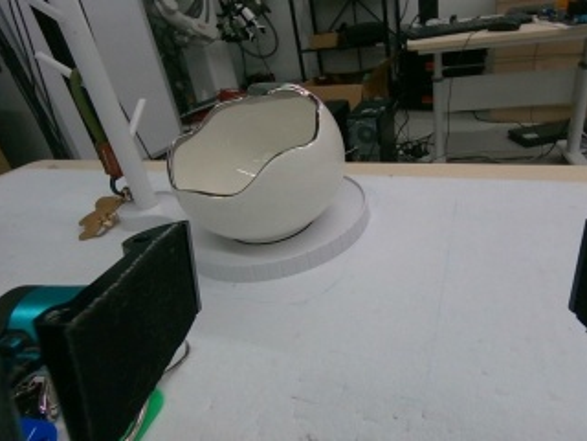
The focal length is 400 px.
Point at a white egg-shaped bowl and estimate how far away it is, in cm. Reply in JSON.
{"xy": [274, 166], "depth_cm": 25.5}
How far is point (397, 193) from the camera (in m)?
0.38
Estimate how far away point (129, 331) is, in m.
0.07
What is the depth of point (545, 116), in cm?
217.5
